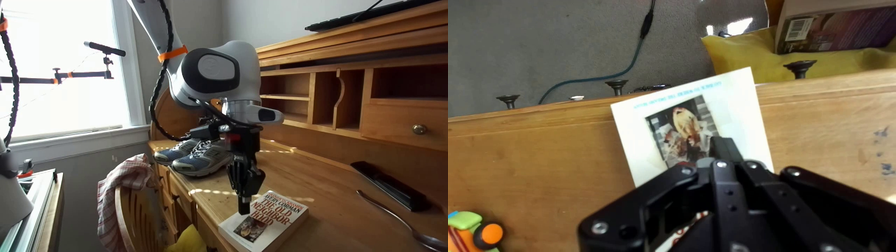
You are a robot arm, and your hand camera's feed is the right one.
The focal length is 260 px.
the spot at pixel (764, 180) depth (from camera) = 4 in
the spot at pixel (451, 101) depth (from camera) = 53 in
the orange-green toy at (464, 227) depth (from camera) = 11 in
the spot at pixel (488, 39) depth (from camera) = 47 in
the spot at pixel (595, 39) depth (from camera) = 40 in
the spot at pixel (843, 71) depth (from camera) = 16 in
